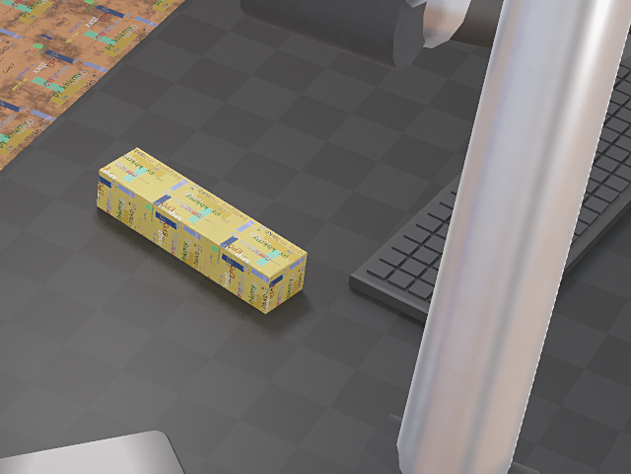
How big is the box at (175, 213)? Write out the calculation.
Actual size ~ 18.8 cm
Opposite edges: (103, 167), (298, 291)
Size in the image = sqrt((298 - 103)**2 + (291 - 167)**2) = 231 px
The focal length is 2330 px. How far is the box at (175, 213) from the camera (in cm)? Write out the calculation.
Distance from the camera = focal length * actual size / size in the image = 2330 * 18.8 / 231 = 189.6 cm
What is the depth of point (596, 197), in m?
1.942
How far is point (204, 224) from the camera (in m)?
1.819
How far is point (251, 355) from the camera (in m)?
1.764
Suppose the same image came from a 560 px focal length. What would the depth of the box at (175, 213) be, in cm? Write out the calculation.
Distance from the camera = focal length * actual size / size in the image = 560 * 18.8 / 231 = 45.6 cm
